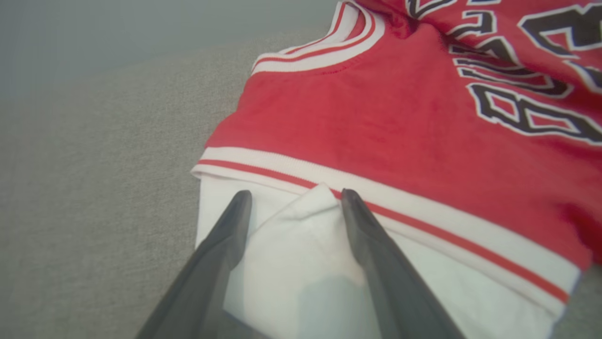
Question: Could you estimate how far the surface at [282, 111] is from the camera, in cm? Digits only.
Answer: 13.6

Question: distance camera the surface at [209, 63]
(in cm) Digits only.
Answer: 17.2

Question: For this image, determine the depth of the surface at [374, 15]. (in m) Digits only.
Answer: 0.167

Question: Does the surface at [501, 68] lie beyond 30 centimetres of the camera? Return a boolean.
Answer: False

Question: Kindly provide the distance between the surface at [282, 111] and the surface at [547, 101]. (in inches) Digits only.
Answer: 5.8

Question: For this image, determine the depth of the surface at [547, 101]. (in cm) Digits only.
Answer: 11.9

